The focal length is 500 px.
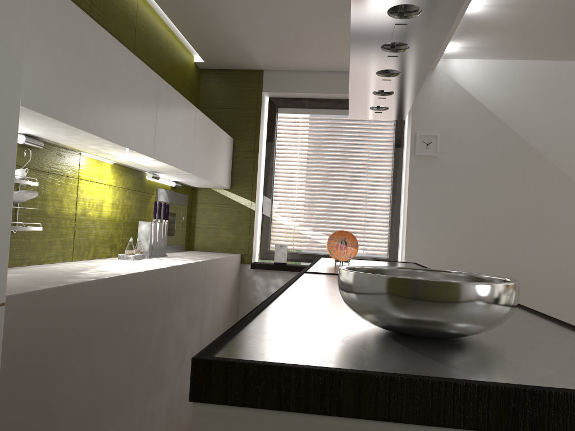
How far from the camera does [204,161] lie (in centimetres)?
345

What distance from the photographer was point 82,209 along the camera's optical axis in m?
2.54

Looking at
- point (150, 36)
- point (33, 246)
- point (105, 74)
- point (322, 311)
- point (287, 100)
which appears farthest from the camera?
point (287, 100)

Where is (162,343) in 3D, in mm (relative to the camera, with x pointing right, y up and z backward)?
(-620, -636, -2470)

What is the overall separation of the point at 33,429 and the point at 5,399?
0.19 metres

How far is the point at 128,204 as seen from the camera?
3.06 metres

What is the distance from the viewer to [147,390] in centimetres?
231

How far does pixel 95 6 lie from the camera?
255 cm

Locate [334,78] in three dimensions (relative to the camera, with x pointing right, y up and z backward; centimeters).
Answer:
(40, 116, -420)

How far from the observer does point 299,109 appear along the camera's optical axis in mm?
4399

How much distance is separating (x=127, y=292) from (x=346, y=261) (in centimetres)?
126

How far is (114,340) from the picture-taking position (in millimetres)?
1946

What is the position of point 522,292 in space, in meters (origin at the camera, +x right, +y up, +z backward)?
(1.82, -0.60, -3.85)

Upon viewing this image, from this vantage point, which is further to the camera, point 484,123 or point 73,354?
point 484,123

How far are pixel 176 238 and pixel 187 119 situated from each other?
1176 mm

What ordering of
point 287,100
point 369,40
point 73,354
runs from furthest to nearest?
point 287,100 > point 369,40 > point 73,354

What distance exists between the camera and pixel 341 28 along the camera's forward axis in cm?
331

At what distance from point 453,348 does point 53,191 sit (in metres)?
2.03

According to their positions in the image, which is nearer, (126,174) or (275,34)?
(126,174)

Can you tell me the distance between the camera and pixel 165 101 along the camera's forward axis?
2.69m

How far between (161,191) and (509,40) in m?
2.70

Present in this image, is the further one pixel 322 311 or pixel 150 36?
pixel 150 36

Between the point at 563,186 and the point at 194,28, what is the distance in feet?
9.85
